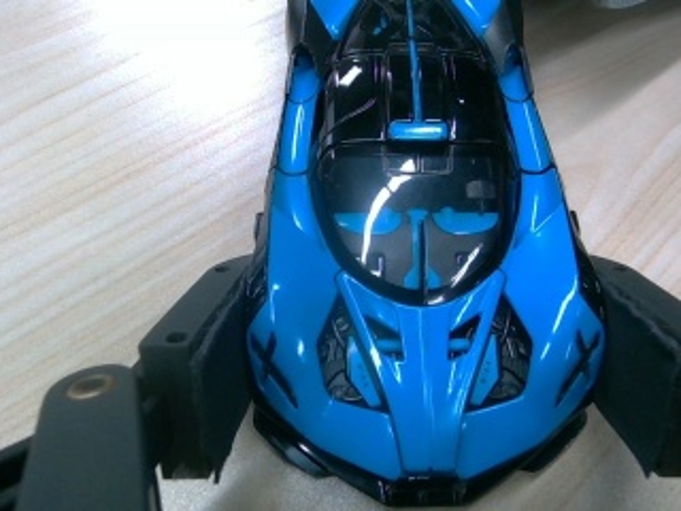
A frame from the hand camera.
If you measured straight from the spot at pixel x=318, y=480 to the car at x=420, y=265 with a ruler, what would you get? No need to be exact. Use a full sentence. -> The segment joining the spot at pixel x=318, y=480 and the car at x=420, y=265 has a length of 5 cm.
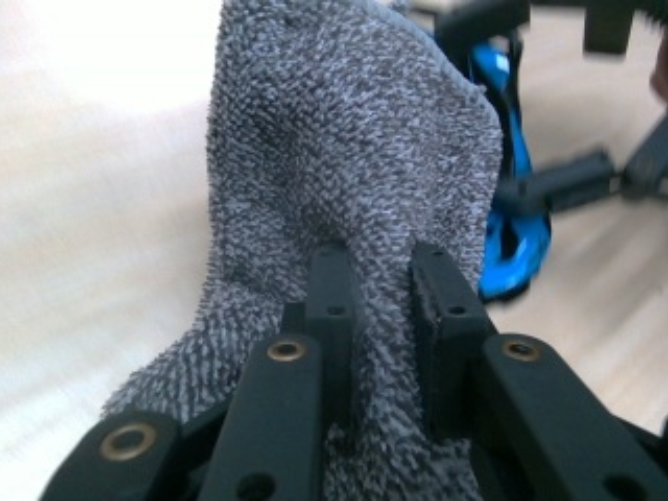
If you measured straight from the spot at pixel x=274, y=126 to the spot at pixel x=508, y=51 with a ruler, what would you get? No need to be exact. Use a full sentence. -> The segment joining the spot at pixel x=274, y=126 and the spot at pixel x=508, y=51 has a length of 18 cm.
